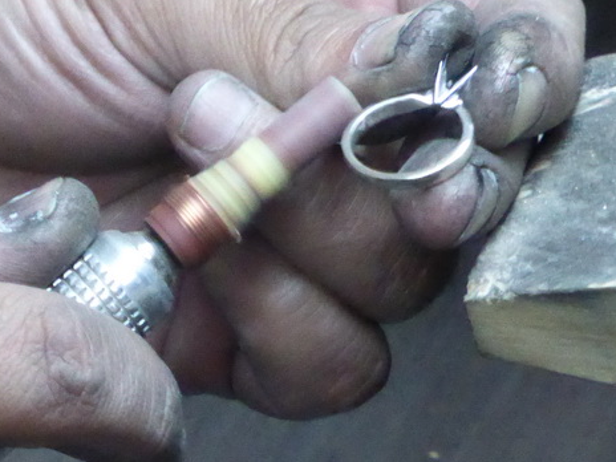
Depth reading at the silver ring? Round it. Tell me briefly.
Roughly 0.30 m.
